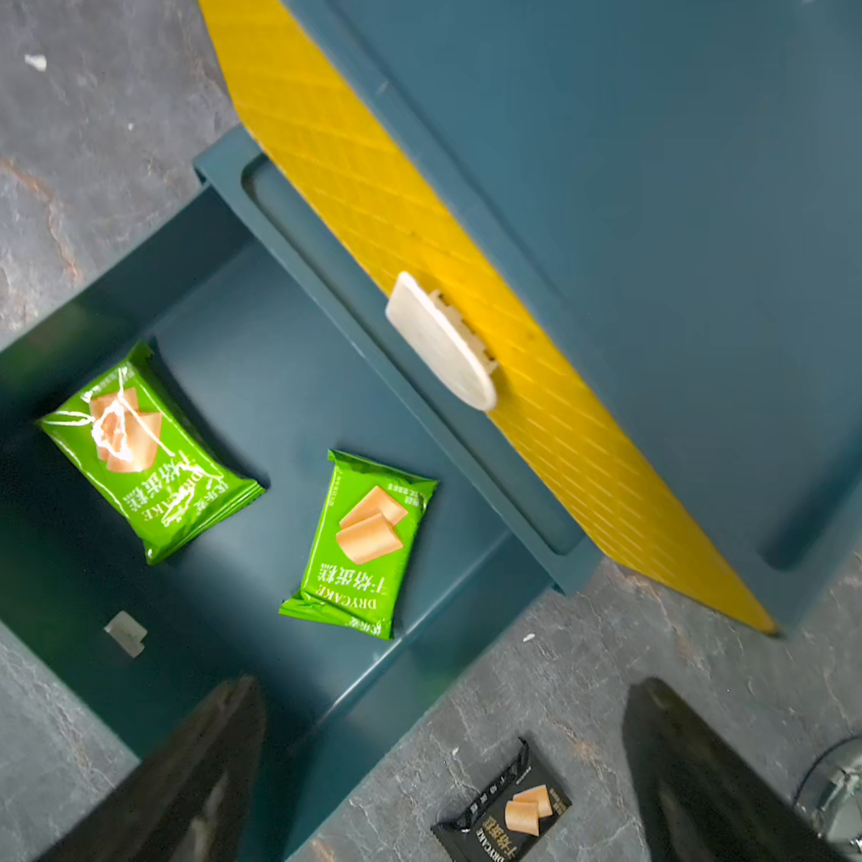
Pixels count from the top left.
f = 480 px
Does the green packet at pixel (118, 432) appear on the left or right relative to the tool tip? left
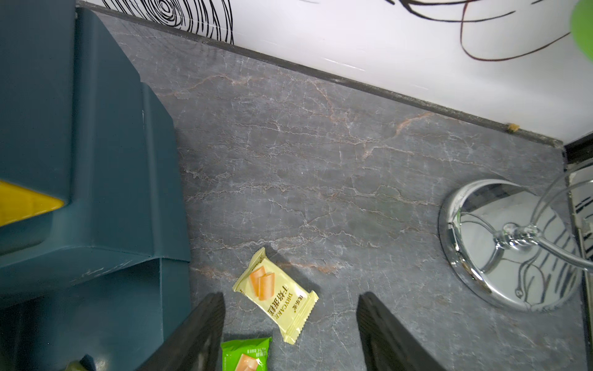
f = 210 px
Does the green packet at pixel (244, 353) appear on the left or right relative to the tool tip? left
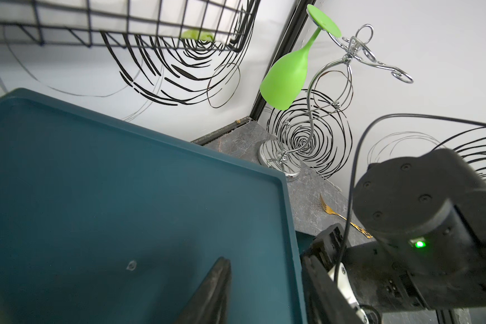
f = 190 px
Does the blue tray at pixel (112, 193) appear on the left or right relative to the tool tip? left
